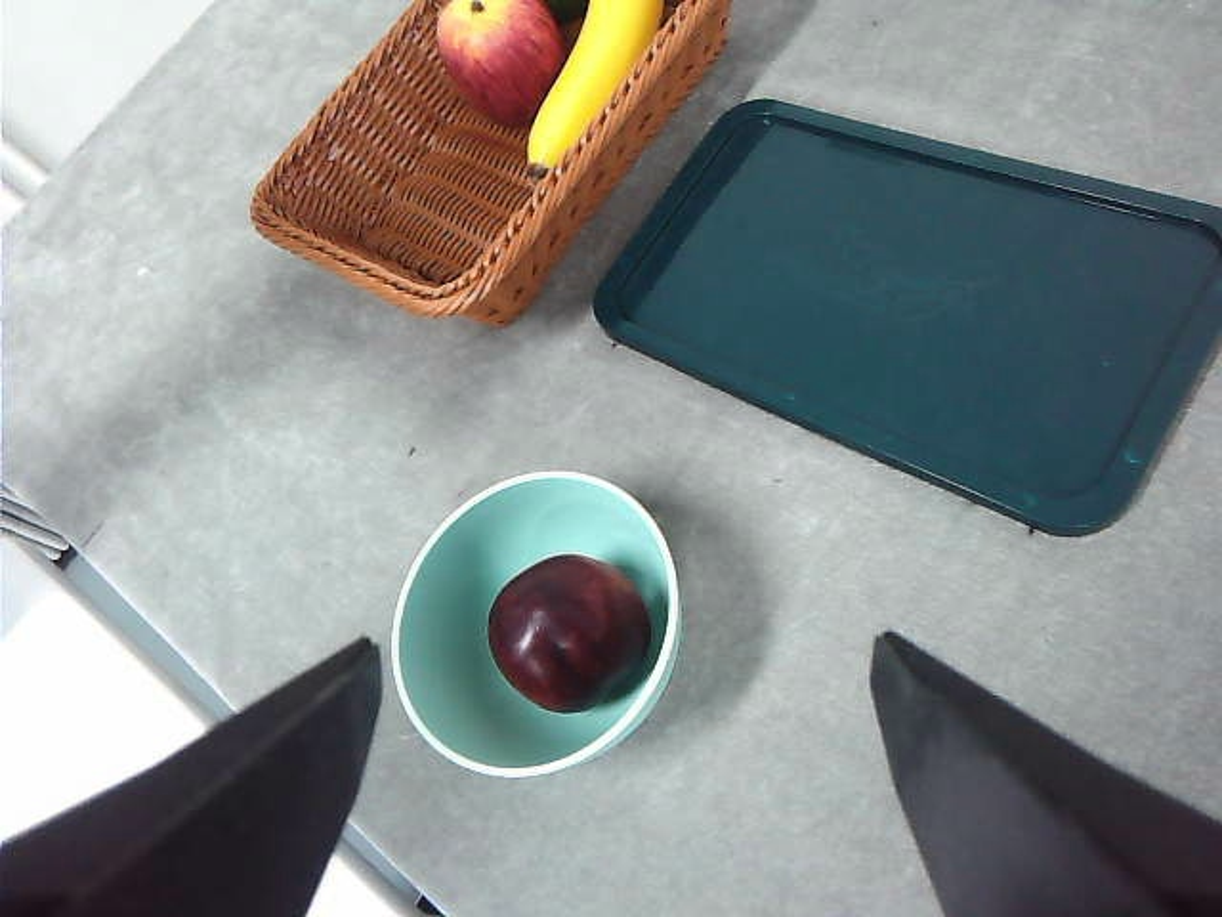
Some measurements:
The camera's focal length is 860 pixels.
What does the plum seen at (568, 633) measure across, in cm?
About 6.0 centimetres across.
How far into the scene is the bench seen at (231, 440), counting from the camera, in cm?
Close to 50.5 centimetres.
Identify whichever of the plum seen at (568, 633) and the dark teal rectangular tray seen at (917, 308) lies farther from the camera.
My answer is the dark teal rectangular tray.
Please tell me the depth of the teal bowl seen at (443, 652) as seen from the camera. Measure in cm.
Close to 35.5 centimetres.
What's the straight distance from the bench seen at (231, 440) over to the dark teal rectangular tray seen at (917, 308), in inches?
Estimated: 15.1 inches.
